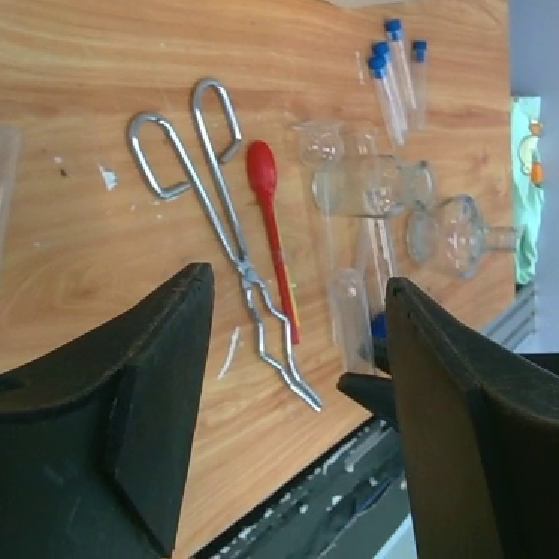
To line the gripper up with the blue lid at <395, 29>, it needs to move 7.6 cm right.
Along the tool axis, the blue lid at <395, 29> sits beyond the tool tip by 36.0 cm.
I need to move sideways to line up with the metal tweezers, and the move is 4.2 cm left.
